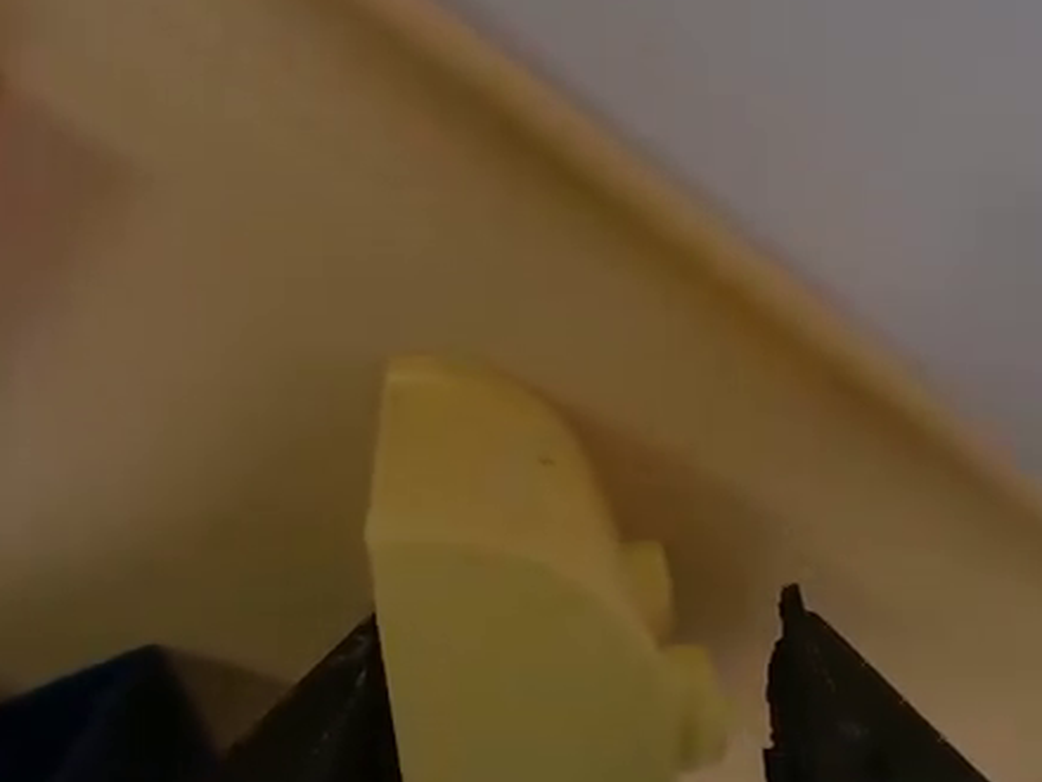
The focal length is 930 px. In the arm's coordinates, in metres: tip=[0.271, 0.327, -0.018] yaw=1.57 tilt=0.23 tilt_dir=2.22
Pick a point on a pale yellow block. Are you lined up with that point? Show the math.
Pale yellow block: pixel (517, 664)
Going straight down, the gripper lands at: (586, 667)
Gap right in the image ≈ -0.009 m
Gap up in the image ≈ 0.017 m
Image right, in the arm's axes = (cos(yaw), sin(yaw)) = (cos(1.57), sin(1.57)) = (0.001, 1.000)
Image up, in the arm's axes = (-sin(yaw), cos(yaw)) = (-1.000, 0.001)
Move = gap right * image right + gap up * image up = -0.009 * (0.001, 1.000) + 0.017 * (-1.000, 0.001) = (-0.017, -0.009) m
Goal = tip + move = (0.271, 0.327) + (-0.017, -0.009) = (0.254, 0.318) m
Length of the move = sqrt((-0.017)^2 + (-0.009)^2) = 0.019 m
Lined up (within 0.02 m)? 0.019 < 0.02, so yes
